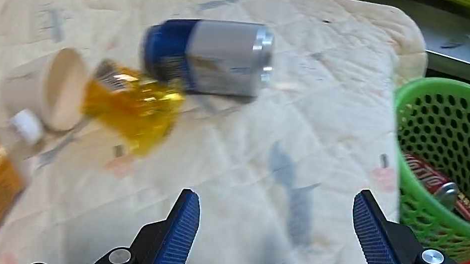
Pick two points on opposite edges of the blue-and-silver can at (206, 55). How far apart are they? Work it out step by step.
Physical size ~ 6.6 cm
Opposite edges: (204, 93), (209, 20)
Apparent size = sqrt((209 - 204)**2 + (93 - 20)**2) = 73 px
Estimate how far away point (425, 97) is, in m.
0.416
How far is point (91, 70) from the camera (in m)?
0.305
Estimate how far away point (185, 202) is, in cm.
10.6
